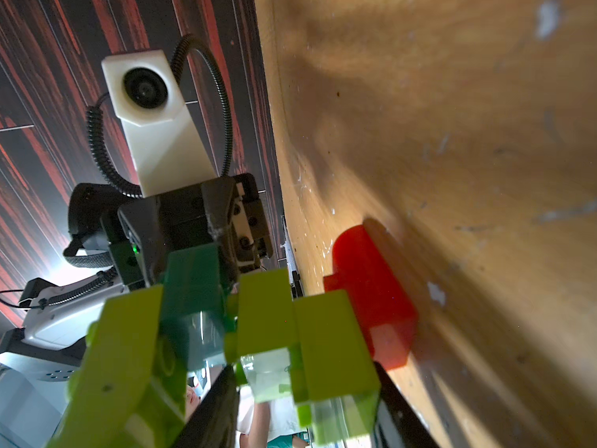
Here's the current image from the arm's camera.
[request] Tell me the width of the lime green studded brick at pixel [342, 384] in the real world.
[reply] 1.9 centimeters
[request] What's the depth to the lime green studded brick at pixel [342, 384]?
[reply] 7.0 centimeters
